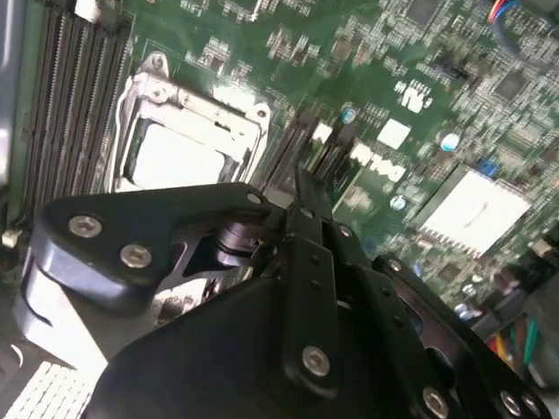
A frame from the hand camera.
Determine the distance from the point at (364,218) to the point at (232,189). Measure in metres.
Approximately 0.116 m.
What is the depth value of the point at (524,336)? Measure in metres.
Approximately 0.211 m.
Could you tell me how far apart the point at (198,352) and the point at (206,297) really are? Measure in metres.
Approximately 0.188 m.
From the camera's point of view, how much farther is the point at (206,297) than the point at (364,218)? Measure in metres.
Approximately 0.035 m.
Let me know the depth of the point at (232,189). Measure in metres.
Approximately 0.117 m.
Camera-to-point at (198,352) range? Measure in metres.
Approximately 0.065 m.
